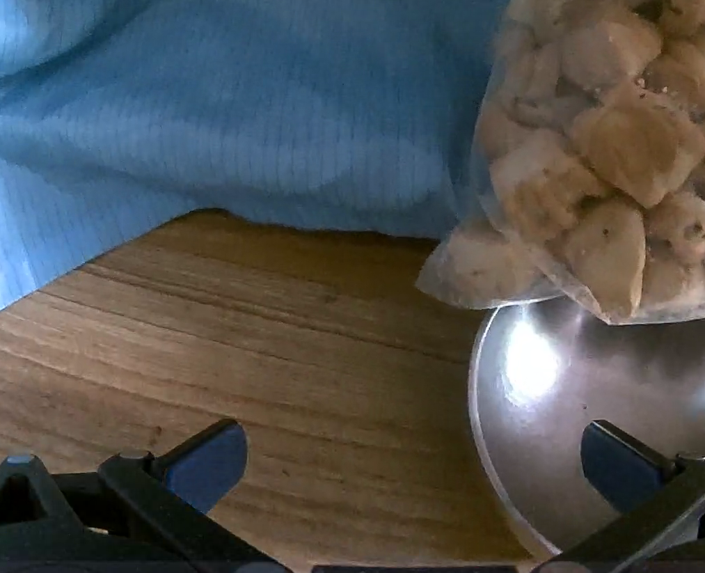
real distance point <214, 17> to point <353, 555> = 22 cm.
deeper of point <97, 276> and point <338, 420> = Point <97, 276>.
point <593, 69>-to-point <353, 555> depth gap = 6 cm.
